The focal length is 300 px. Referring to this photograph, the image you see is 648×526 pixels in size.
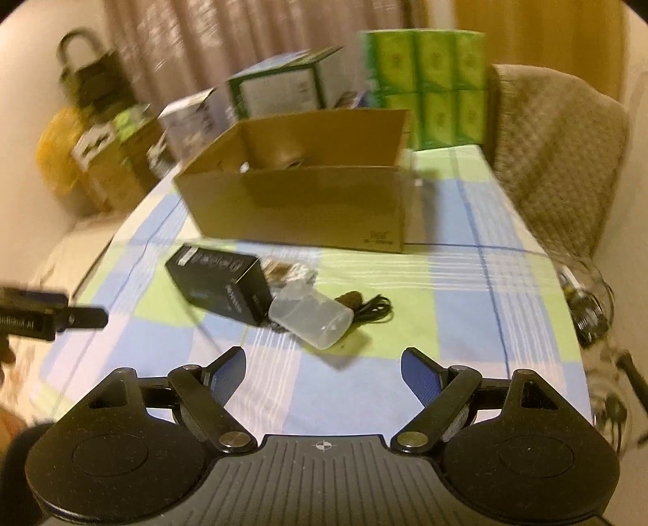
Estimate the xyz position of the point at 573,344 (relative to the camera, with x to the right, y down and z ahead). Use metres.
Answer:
(0.287, 0.074, 0.254)

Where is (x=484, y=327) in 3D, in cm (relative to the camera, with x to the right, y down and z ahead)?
(17.8, 5.3, 30.0)

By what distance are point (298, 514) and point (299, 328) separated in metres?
0.256

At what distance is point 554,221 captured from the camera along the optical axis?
661mm

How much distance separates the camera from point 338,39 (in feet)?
3.815

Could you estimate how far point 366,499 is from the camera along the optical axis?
0.041 m

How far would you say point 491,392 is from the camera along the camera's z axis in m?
0.079

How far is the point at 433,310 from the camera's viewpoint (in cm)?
32.9

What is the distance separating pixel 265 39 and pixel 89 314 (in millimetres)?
1589

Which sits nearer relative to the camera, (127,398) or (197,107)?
(127,398)

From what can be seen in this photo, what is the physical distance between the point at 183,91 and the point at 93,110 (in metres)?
0.615

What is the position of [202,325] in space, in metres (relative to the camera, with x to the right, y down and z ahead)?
(-0.157, 0.060, 0.370)

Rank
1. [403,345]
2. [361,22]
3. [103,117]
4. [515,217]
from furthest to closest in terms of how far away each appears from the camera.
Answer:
1. [103,117]
2. [361,22]
3. [515,217]
4. [403,345]

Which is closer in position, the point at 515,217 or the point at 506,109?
the point at 515,217

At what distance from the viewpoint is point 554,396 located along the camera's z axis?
0.206 feet

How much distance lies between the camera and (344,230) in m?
0.390

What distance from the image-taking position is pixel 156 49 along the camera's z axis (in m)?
1.234

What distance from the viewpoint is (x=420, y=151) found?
0.572 m

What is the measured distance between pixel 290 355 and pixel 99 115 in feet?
6.629

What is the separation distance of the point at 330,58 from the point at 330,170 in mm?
414

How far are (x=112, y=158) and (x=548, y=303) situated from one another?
5.064 ft

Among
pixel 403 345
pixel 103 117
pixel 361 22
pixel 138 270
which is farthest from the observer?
pixel 103 117

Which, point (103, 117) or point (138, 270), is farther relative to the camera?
point (103, 117)
